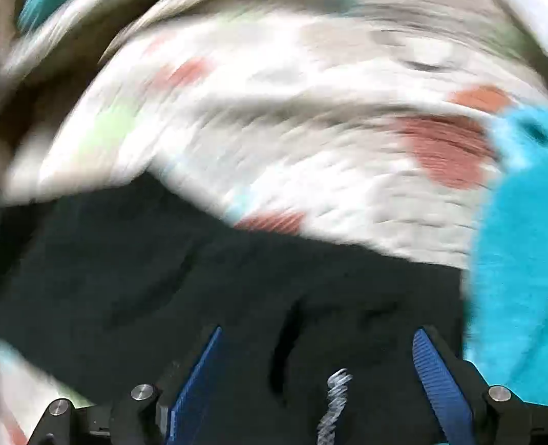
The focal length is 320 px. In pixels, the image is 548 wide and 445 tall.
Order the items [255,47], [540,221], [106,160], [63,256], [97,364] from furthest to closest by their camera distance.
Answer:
[255,47], [106,160], [63,256], [97,364], [540,221]

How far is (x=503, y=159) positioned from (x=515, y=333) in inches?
6.84

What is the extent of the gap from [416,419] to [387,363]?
4.2 cm

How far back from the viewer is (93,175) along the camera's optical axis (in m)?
0.306

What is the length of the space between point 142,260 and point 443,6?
0.511 m

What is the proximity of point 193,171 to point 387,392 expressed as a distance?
0.248 meters

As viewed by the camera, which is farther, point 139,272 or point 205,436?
point 139,272

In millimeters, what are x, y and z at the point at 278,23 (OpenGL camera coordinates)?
(-4, 285, -388)

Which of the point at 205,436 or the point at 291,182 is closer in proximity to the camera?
the point at 205,436

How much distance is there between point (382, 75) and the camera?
0.308m

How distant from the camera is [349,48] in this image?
33.8cm

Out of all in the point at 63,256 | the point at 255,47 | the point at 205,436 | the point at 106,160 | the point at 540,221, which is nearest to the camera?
the point at 540,221

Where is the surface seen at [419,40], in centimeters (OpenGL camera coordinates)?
(17.7, 24.2, -32.9)

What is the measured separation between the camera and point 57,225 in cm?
28.0

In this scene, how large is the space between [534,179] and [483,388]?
0.162m

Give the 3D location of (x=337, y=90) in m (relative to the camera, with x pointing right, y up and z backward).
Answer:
(0.057, 0.126, -0.277)

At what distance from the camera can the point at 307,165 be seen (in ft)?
0.916

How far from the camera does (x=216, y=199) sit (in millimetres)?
278

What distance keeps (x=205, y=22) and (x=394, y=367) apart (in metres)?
0.525

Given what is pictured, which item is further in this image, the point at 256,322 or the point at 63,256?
the point at 63,256

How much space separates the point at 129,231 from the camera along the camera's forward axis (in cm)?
26.4

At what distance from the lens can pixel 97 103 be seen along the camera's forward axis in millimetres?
375

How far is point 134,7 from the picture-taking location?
17.81 inches
